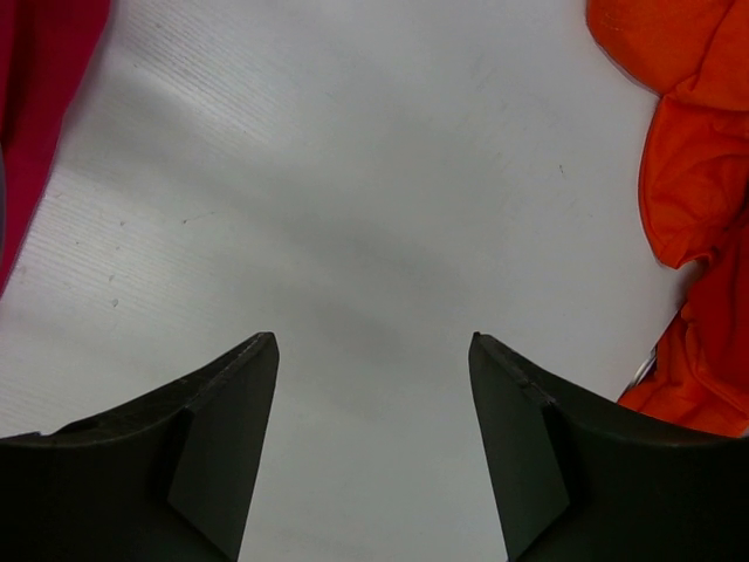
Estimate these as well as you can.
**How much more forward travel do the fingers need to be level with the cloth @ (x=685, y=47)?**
About 25.6 cm, forward only.

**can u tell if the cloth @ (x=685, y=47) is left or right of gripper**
I'd say right.

